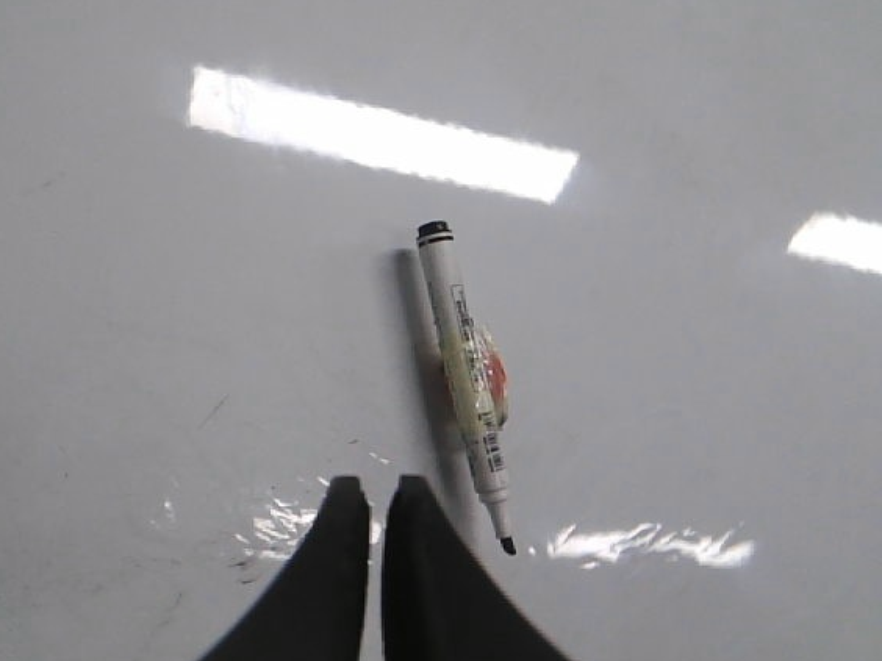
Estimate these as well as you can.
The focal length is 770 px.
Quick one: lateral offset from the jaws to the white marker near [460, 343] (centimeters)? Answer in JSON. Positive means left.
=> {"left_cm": -3.5}
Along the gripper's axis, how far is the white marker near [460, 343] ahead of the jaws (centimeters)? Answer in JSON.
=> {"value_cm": 18.8}
